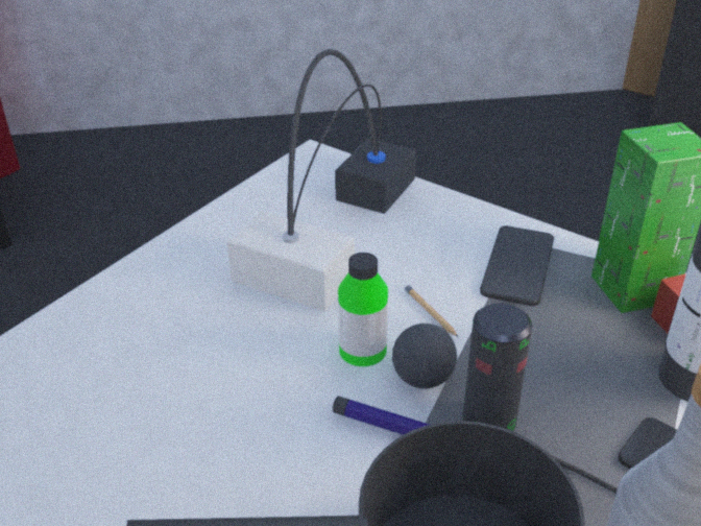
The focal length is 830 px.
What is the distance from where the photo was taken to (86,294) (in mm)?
985

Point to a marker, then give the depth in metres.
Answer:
[375,415], 0.806 metres

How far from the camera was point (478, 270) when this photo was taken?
3.336 feet

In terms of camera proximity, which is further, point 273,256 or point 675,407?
point 273,256

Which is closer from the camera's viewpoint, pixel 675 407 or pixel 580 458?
pixel 580 458

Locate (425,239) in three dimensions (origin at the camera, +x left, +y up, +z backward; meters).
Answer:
(-0.096, 0.030, -1.071)

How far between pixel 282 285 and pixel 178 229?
20.7 centimetres

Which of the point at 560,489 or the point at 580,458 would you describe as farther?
the point at 580,458

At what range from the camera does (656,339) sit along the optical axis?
91.3cm

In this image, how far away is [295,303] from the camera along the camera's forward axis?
3.182ft

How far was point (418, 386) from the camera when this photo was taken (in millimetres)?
834

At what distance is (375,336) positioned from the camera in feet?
2.83

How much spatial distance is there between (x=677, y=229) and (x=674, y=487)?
47.5 centimetres

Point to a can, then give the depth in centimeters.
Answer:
(497, 364), 73.7 centimeters

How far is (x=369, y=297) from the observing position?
0.83m

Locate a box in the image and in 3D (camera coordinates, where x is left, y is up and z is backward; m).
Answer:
[652,212], at (-0.318, 0.053, -0.867)

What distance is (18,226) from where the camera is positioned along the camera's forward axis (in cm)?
253.4

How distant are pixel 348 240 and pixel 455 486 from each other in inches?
13.12

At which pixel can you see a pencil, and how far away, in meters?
(430,310), 0.946 meters

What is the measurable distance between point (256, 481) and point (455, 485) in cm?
18.2

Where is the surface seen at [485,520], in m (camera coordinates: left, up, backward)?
(-0.118, -0.224, -0.723)
